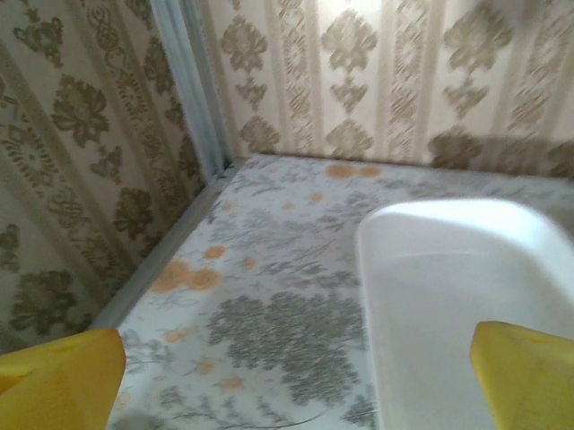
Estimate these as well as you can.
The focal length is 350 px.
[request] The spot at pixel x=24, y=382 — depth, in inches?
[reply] approximately 2.6 inches
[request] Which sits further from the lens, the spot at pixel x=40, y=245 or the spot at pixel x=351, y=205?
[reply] the spot at pixel x=351, y=205
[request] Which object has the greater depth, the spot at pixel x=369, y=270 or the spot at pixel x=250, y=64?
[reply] the spot at pixel x=250, y=64
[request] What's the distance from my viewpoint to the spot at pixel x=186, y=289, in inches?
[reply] approximately 14.1 inches
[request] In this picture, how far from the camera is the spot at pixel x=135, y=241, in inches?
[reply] approximately 17.8 inches
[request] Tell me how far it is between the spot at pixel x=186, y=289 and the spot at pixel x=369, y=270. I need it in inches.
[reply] approximately 7.3 inches
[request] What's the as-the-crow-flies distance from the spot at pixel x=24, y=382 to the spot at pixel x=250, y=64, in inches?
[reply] approximately 18.9 inches
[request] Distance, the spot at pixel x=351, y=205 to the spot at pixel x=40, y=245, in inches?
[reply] approximately 13.1 inches
